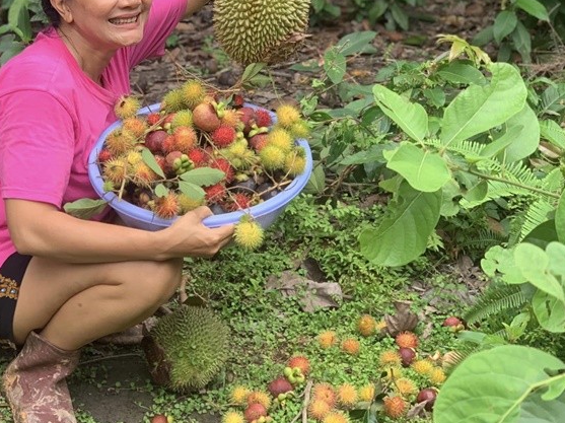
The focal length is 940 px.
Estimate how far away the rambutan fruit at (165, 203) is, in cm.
236.7
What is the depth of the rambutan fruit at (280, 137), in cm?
252.1
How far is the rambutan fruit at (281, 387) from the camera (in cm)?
271.1
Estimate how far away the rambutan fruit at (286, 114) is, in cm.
262.3
